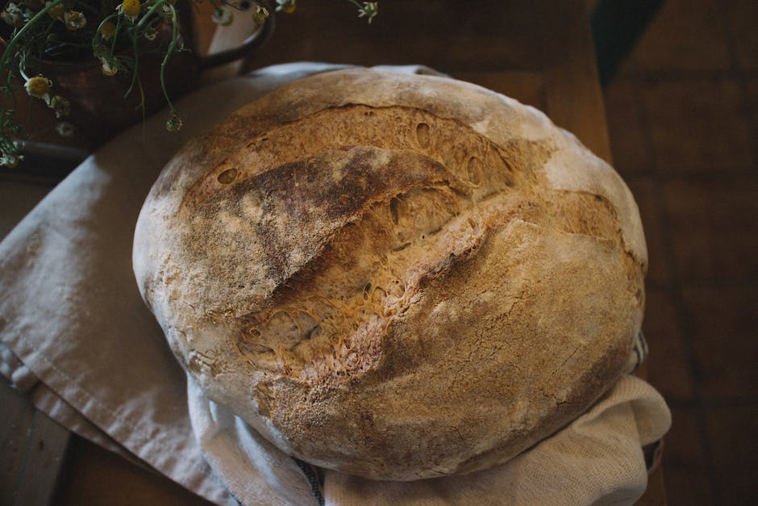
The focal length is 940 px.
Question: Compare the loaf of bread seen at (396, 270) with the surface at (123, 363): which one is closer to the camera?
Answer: the loaf of bread seen at (396, 270)

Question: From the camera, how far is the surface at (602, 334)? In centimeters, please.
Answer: about 54.5 centimeters

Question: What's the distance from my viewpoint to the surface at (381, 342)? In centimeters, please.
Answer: about 52.3 centimeters

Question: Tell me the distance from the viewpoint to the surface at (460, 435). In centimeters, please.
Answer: about 52.8 centimeters

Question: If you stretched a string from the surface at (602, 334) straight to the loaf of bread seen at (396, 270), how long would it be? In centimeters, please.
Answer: about 12.5 centimeters

